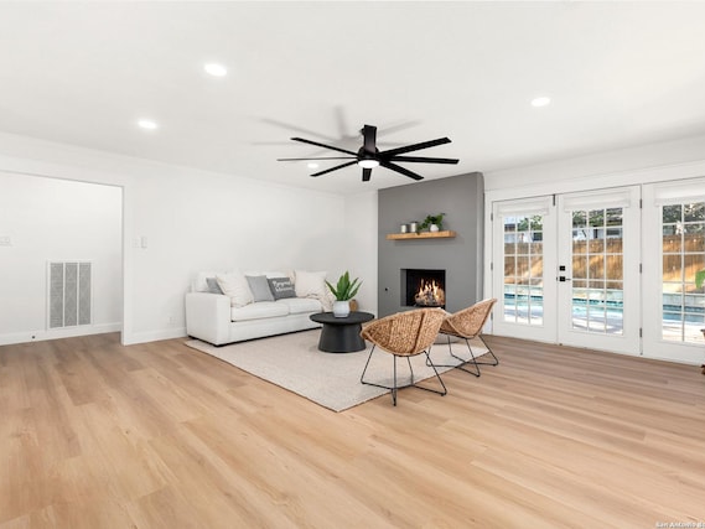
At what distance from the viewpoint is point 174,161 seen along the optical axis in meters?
5.09

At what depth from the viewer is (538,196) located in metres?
4.97

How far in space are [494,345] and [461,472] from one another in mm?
3164

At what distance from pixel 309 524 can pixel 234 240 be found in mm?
4913

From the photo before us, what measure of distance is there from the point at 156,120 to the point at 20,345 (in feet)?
11.9

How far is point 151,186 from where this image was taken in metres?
5.05

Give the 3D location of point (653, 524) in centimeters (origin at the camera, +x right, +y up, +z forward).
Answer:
(126, -109, 151)

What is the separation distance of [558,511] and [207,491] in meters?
1.60

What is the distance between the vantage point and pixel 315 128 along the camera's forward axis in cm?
368

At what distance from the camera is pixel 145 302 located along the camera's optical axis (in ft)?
16.5

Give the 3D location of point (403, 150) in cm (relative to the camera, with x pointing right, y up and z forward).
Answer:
(46, 102, 331)

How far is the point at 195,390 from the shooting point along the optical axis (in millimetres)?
3146

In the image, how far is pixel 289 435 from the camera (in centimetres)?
235

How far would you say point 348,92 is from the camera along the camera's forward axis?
2910mm

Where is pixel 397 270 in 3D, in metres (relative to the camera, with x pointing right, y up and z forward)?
(0.79, -0.11, 6.50)

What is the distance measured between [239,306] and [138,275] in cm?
138

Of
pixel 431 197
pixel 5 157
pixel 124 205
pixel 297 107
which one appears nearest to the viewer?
pixel 297 107

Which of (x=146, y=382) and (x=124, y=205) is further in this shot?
(x=124, y=205)

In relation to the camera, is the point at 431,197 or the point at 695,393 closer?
the point at 695,393

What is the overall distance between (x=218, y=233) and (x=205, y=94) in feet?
9.86

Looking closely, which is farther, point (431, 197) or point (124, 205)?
point (431, 197)

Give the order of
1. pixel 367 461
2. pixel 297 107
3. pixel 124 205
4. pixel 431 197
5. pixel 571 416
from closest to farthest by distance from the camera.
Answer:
pixel 367 461 < pixel 571 416 < pixel 297 107 < pixel 124 205 < pixel 431 197

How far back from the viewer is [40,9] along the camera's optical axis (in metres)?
2.03
